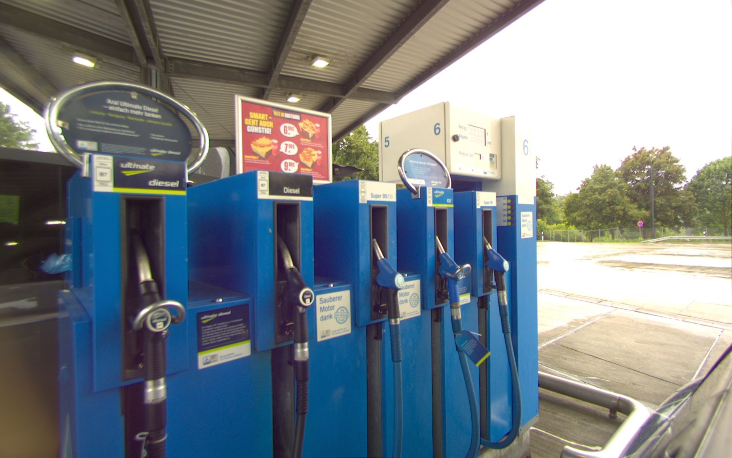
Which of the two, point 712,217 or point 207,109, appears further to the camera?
point 712,217

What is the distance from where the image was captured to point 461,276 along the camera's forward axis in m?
11.4

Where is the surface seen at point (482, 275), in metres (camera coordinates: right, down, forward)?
(3.65, 1.46, 11.35)

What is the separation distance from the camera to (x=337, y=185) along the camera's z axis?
174cm

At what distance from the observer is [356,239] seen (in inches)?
84.4

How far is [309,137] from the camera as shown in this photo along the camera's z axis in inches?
64.9

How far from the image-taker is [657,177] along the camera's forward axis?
160 ft

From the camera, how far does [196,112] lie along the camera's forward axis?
3.46 ft

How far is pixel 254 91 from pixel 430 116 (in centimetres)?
102

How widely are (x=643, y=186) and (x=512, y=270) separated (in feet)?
169

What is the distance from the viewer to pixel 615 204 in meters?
51.9

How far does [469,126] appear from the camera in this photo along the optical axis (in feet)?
6.79

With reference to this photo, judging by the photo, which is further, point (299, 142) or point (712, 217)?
point (712, 217)

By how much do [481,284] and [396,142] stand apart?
820 cm

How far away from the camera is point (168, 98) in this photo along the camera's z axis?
1.03m

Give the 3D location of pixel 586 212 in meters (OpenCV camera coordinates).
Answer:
(30.90, -1.63, 51.77)

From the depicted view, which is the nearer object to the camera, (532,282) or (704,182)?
(532,282)

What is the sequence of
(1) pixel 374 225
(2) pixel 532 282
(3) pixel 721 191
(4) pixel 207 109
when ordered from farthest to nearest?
(3) pixel 721 191 > (2) pixel 532 282 > (1) pixel 374 225 > (4) pixel 207 109

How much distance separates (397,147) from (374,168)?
596 mm

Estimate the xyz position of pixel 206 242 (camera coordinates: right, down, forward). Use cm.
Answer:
(-90, 10, 222)

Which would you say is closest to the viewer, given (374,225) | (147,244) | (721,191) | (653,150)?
(147,244)

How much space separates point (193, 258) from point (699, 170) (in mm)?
68586

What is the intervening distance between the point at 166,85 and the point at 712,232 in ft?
235
